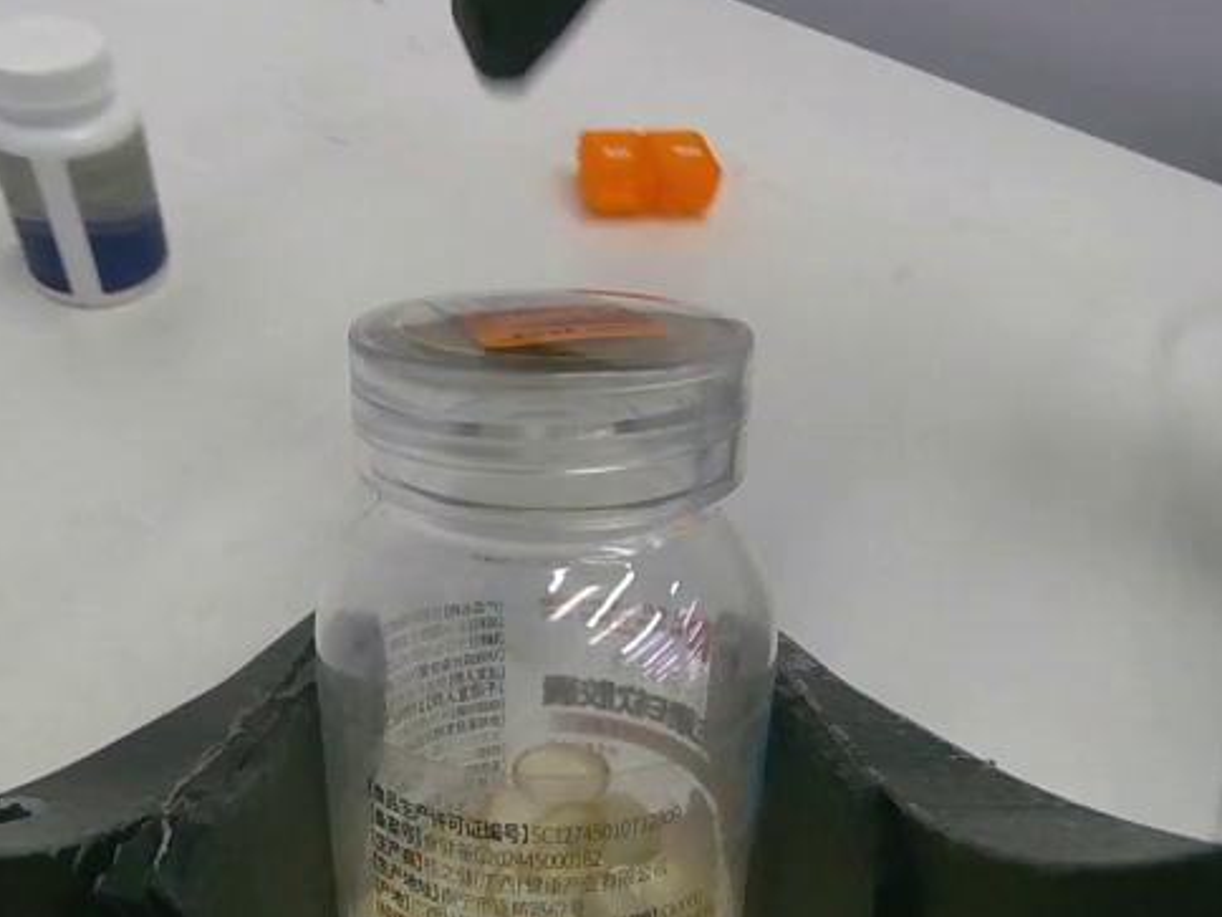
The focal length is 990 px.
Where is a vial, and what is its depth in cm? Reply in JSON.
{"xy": [549, 632], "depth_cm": 9.3}
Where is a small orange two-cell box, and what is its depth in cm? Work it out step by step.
Position in the image: (660, 173)
Edges: (579, 173), (720, 173)
Apparent span = 720 - 579 = 141 px
True span ≈ 6.1 cm
Distance = focal length × true span / apparent span = 990 × 6.1 / 141 = 42.8 cm
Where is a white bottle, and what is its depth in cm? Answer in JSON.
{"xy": [66, 140], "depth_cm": 31.7}
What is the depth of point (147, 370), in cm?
34.6
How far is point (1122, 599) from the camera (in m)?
0.325
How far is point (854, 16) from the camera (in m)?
0.613
